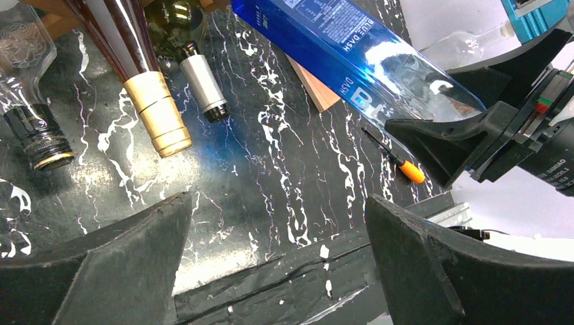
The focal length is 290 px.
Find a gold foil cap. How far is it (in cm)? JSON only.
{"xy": [146, 87], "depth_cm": 21.6}
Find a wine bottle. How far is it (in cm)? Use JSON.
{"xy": [26, 44], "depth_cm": 23.0}
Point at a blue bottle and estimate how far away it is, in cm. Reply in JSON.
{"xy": [327, 34], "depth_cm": 26.4}
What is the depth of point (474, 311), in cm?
6.6
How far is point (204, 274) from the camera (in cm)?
35.5
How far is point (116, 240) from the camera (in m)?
0.085
